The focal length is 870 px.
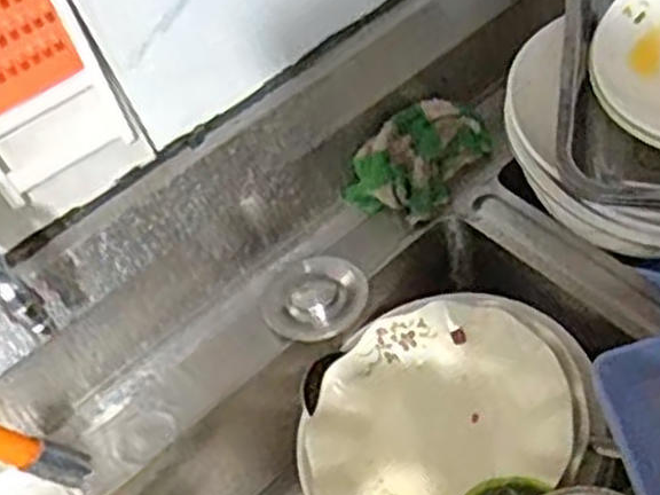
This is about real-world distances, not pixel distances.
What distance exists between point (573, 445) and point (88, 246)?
38.9 centimetres

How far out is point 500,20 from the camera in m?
0.81

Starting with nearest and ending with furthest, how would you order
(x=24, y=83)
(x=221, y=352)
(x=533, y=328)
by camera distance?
(x=24, y=83)
(x=533, y=328)
(x=221, y=352)

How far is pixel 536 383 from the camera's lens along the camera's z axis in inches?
26.67

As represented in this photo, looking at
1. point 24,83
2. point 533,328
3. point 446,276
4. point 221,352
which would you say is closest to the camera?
point 24,83

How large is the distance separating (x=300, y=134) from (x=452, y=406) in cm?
25.8

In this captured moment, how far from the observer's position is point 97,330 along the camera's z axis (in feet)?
2.38

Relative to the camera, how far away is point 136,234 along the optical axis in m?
0.72

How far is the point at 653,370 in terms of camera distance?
58.9 centimetres

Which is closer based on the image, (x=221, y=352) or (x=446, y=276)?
(x=221, y=352)

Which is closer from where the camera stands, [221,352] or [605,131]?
[605,131]

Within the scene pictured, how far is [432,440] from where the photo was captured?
0.70 m

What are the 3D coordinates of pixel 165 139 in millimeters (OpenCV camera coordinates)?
(-118, -80, 724)

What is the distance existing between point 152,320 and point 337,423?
169mm

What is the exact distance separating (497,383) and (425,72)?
296mm

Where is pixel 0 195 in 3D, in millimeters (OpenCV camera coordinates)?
(-210, -31, 652)

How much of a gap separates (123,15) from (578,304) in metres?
0.40

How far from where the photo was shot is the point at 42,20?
2.000 feet

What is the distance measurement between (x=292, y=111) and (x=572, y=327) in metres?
0.30

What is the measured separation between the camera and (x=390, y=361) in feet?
2.43

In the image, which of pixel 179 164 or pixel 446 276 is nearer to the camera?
pixel 179 164

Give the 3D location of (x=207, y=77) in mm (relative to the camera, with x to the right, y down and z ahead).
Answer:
(-87, -129, 730)

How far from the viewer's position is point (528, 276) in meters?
0.74
